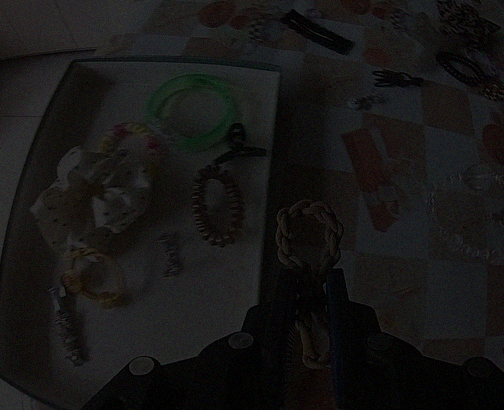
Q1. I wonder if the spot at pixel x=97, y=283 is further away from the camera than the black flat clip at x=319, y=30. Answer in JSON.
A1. {"result": false}

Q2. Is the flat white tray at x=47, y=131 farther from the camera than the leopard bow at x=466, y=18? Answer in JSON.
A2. {"result": false}

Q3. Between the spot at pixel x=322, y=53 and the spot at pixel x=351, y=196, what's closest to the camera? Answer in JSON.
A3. {"result": "spot at pixel x=351, y=196"}

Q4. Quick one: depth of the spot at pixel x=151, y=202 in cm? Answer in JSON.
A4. {"result_cm": 24.6}

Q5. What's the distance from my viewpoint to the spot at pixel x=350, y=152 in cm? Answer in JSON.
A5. {"result_cm": 26.4}

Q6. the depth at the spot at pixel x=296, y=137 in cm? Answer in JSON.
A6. {"result_cm": 27.1}

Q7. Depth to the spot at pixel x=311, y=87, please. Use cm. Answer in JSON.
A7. {"result_cm": 28.9}

